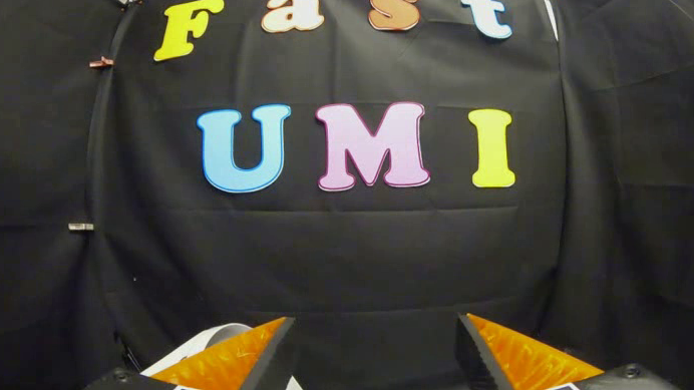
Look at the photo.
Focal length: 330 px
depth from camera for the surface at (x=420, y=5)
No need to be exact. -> 102 centimeters
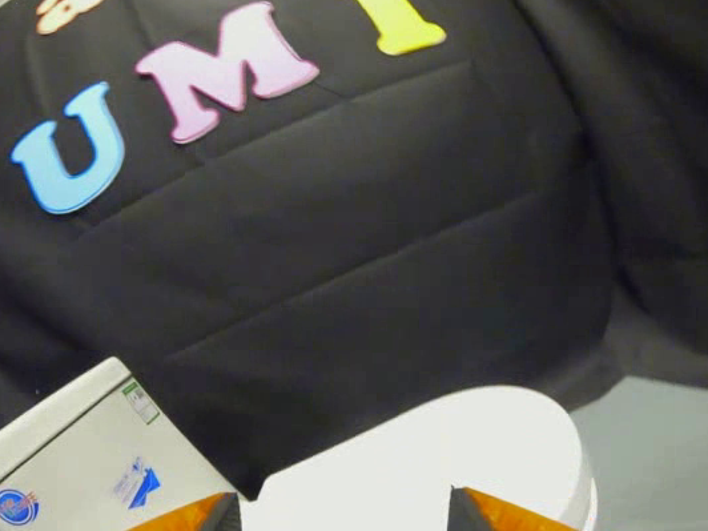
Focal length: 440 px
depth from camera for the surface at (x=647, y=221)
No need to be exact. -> 84 centimeters
